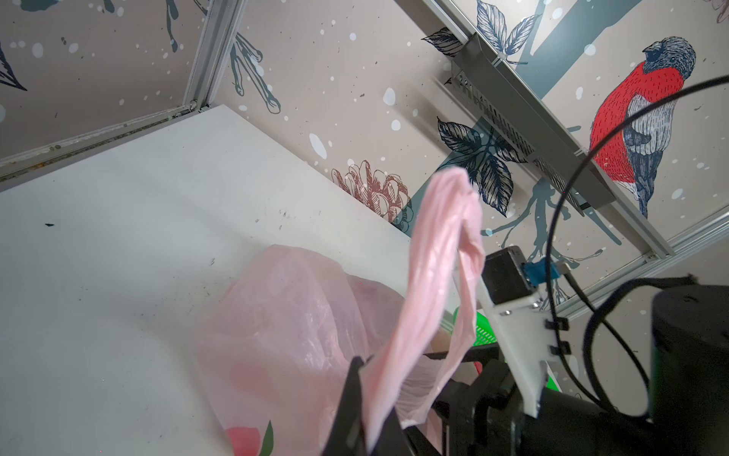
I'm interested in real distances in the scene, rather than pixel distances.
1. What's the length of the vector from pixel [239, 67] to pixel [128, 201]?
About 39.0 cm
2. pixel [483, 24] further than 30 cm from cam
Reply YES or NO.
YES
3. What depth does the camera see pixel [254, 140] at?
About 57.4 cm
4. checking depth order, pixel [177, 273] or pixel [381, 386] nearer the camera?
Pixel [381, 386]
